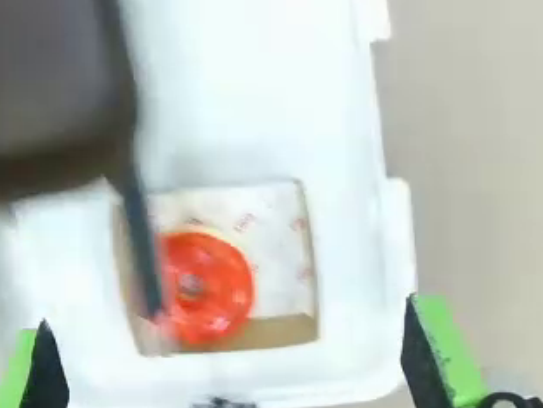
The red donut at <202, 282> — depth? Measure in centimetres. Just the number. 45.2
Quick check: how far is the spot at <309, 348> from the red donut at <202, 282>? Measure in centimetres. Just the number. 10.6
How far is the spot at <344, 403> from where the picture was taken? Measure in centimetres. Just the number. 52.4
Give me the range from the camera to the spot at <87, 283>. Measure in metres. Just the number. 0.488
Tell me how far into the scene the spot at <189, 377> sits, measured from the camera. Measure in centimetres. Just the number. 48.7
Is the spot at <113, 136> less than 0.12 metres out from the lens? nope
